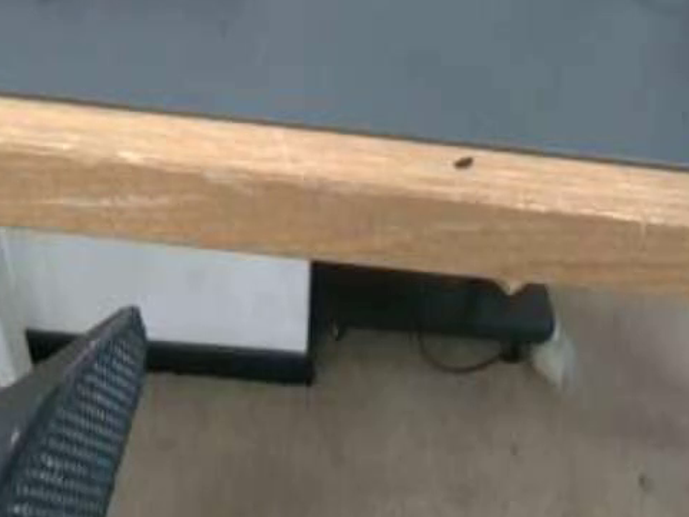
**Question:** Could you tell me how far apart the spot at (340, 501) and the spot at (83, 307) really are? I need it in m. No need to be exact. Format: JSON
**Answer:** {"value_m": 0.48}

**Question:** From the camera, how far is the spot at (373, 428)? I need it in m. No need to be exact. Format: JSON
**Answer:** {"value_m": 1.13}

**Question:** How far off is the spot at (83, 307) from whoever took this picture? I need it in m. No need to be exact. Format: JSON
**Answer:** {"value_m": 1.14}

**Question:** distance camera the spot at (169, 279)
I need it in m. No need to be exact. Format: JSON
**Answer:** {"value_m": 1.11}

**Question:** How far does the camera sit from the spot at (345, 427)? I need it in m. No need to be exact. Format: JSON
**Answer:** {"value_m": 1.13}

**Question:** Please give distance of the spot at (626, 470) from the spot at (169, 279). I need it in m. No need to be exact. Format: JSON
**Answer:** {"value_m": 0.77}

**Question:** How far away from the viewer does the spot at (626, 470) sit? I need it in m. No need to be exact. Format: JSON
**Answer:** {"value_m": 1.11}

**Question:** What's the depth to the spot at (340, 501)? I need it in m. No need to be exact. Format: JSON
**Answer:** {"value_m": 1.03}

